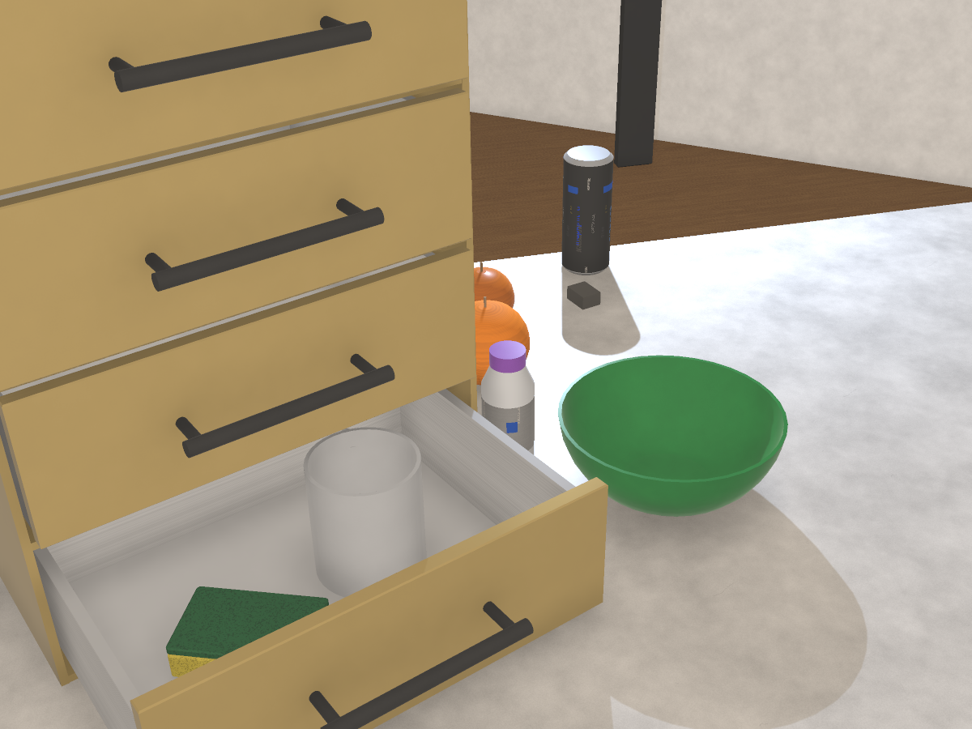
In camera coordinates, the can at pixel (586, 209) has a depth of 1252 mm.
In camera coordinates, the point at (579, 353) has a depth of 1155 mm.
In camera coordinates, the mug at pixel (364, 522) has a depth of 809 mm.
